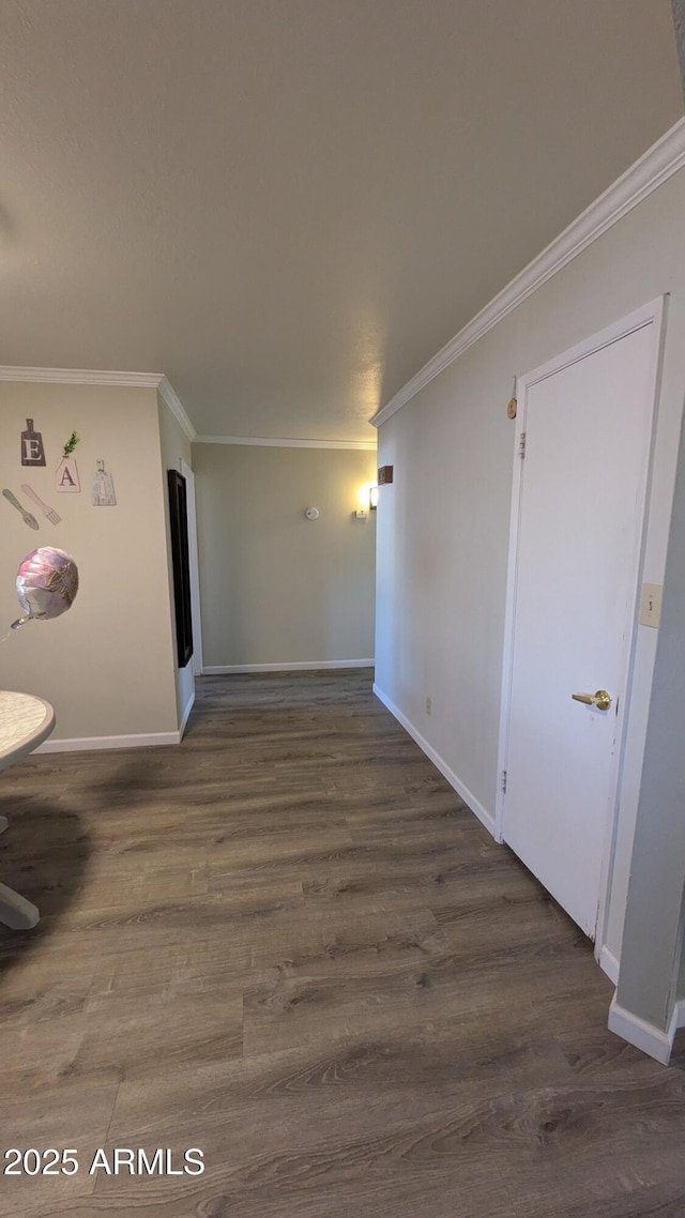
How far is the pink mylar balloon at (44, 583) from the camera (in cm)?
193.9
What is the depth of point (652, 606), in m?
1.35
